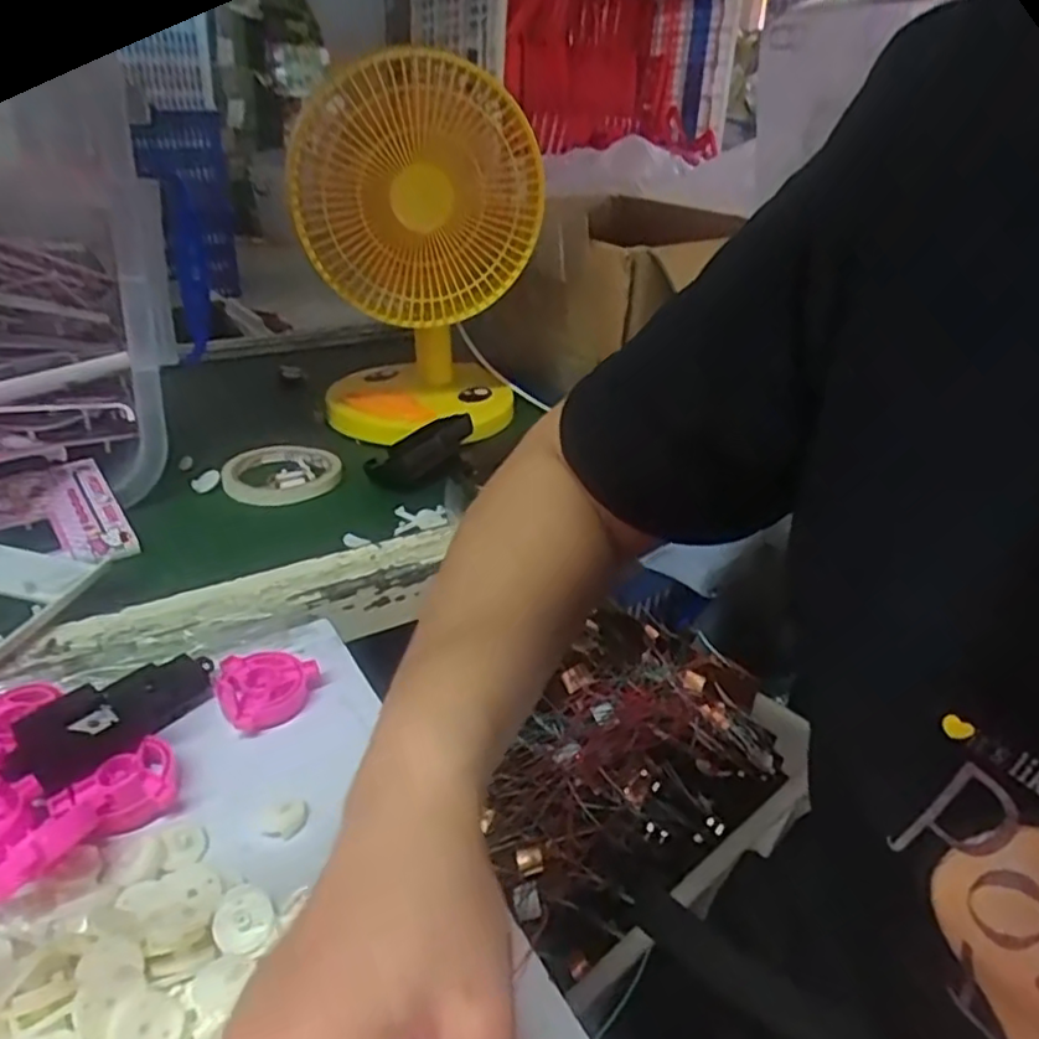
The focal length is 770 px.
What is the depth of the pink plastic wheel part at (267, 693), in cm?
43.6
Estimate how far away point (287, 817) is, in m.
0.365
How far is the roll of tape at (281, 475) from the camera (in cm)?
68.3
